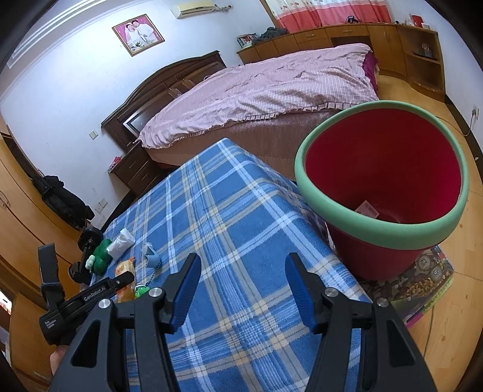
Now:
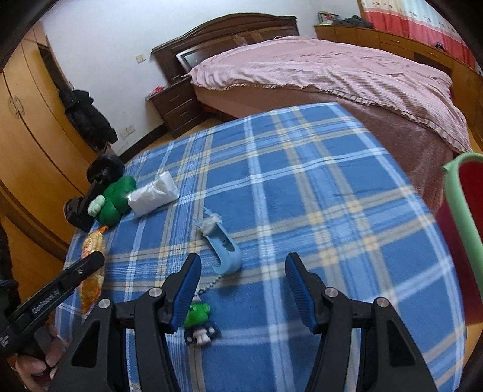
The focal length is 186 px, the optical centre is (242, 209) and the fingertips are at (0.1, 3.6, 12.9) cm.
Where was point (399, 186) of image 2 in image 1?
[247, 183]
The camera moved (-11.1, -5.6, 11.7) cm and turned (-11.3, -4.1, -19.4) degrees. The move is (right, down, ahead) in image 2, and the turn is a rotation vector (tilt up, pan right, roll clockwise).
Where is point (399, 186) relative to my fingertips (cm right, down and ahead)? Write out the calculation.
Match in image 1: (247, 183)
Lens distortion: too large to triangulate
Depth ≈ 13.6 cm
Right of the camera ≈ 15.8 cm
Down from the camera ≈ -2.4 cm
From the fingertips = (right, down, depth) − fingertips = (15.8, -2.4, 13.6) − (0.1, 3.6, 12.9) = (15.7, -6.0, 0.7) cm
Between the fingers? no
